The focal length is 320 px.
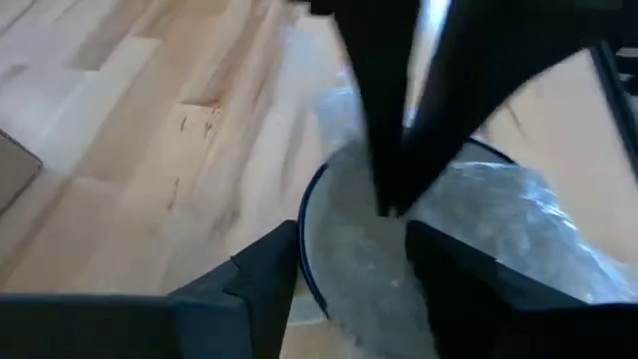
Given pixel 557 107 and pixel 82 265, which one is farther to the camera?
pixel 557 107

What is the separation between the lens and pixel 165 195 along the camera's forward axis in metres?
0.230

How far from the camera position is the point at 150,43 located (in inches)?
12.68

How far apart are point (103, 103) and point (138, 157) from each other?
0.250 ft

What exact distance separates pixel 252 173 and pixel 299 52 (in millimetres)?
141

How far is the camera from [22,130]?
0.266 m

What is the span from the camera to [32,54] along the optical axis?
318mm

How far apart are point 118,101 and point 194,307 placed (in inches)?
11.93

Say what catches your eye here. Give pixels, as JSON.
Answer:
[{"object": "mug", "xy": [348, 239]}]

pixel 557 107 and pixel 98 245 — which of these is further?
pixel 557 107

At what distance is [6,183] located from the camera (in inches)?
8.58

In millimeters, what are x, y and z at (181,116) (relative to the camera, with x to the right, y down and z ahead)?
(-118, -55, 270)

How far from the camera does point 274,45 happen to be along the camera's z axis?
12.46 inches

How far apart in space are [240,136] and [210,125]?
0.095ft

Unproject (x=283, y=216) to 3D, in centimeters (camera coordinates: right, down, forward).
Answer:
(-2.6, 2.4, 22.1)

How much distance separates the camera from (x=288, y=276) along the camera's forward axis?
78 millimetres

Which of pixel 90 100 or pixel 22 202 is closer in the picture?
pixel 22 202

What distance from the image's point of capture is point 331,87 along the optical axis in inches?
11.19
